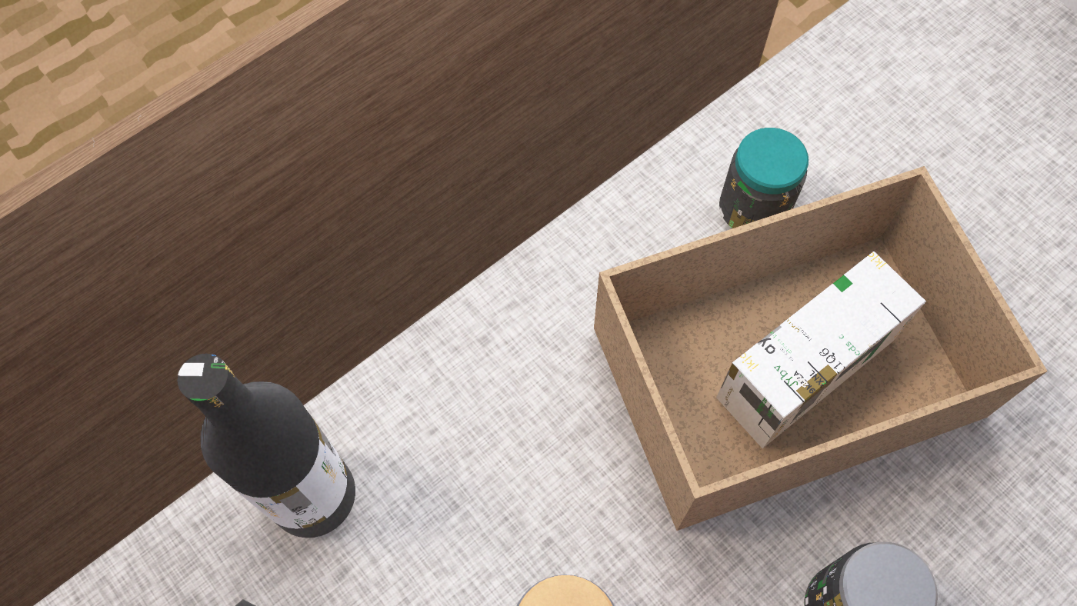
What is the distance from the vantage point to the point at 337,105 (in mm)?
967

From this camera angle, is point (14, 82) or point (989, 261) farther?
point (14, 82)

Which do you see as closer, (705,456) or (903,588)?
(903,588)

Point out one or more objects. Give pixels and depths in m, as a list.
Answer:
- box (818,348): 0.826 m

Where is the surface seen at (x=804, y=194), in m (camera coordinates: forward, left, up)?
(0.993, -0.263, 0.108)

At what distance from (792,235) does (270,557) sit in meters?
0.531

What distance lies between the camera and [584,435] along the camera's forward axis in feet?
2.938

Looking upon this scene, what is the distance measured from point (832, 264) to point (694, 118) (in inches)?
8.20

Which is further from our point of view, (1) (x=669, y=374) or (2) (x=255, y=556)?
(1) (x=669, y=374)

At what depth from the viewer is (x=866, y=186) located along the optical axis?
0.858 m

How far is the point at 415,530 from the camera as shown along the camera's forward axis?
33.98 inches

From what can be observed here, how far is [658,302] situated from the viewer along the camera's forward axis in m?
0.918

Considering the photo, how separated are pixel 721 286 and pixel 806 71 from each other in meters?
0.278

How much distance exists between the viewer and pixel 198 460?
4.345ft

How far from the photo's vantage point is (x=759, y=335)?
0.929 m

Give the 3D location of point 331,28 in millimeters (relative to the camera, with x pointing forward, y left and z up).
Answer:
(880, 182, 241)

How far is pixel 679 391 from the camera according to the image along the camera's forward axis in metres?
0.908

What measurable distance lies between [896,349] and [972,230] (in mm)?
156
